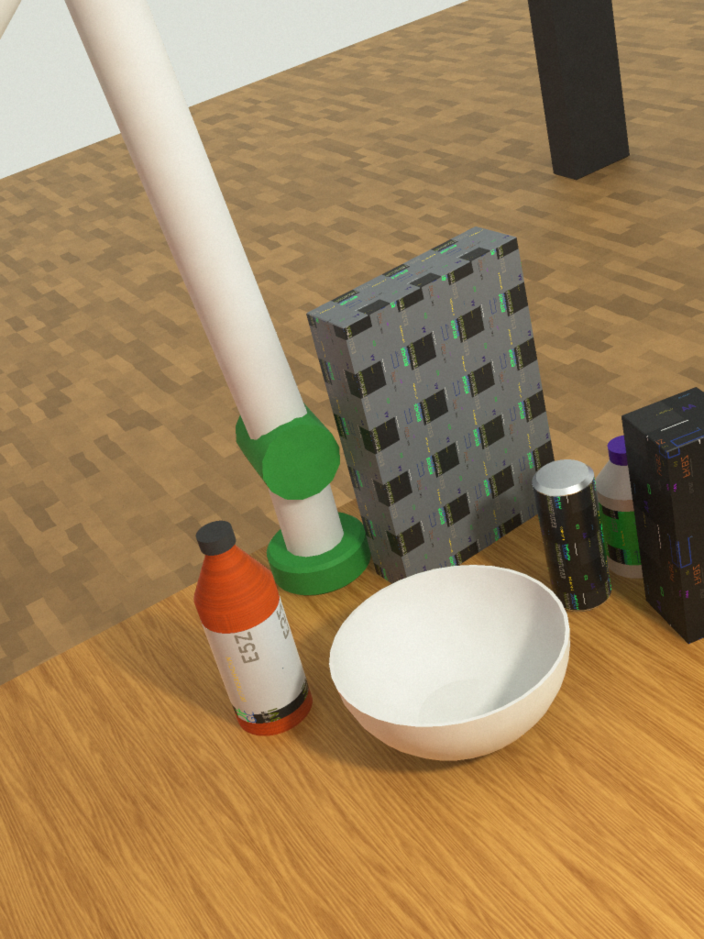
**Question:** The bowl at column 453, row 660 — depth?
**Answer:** About 110.3 cm

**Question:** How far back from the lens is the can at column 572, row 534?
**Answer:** About 108.7 cm

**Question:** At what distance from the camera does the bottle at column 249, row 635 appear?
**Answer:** About 103.6 cm

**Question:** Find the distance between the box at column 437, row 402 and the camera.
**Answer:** About 115.1 cm

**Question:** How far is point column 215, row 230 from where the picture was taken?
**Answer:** About 106.6 cm

